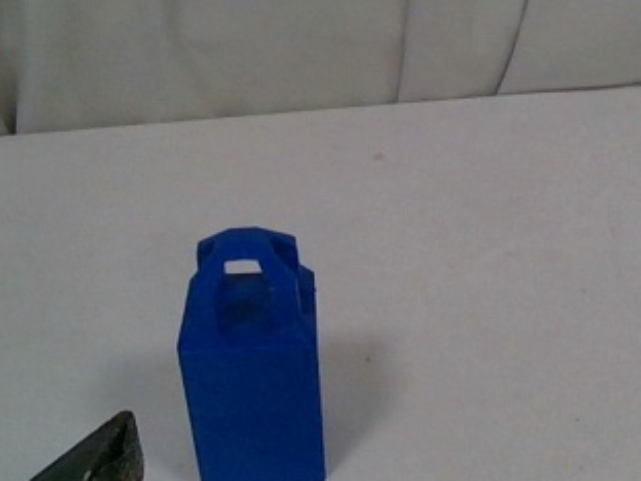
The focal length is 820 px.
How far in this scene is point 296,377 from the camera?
0.279 m

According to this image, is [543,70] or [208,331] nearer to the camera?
[208,331]

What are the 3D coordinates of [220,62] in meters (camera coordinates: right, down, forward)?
(-0.072, -0.131, 0.614)

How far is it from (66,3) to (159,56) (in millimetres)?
70

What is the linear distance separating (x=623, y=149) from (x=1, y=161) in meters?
0.434

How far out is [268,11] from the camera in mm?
592

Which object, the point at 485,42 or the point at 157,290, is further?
the point at 485,42

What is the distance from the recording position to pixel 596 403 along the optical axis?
34.3 cm

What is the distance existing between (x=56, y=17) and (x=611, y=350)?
42.3 cm

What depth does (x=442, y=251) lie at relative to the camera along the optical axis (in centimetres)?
45.9

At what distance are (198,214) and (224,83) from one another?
0.527ft

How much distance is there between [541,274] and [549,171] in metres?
0.131

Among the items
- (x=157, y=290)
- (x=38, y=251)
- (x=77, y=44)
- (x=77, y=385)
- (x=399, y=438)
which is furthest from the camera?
(x=77, y=44)

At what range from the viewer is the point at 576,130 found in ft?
1.970

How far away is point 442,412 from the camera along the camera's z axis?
34.3 centimetres

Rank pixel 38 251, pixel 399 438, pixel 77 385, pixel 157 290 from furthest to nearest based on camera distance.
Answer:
pixel 38 251 > pixel 157 290 > pixel 77 385 > pixel 399 438

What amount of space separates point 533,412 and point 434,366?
0.050 metres

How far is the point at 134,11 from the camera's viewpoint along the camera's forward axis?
57.6cm

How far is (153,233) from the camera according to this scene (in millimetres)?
488

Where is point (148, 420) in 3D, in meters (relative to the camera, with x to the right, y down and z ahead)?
(-0.071, 0.075, 0.348)

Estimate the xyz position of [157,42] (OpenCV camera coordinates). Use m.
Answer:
(-0.114, -0.140, 0.592)

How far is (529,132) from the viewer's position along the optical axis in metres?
0.599

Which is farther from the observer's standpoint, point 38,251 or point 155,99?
point 155,99
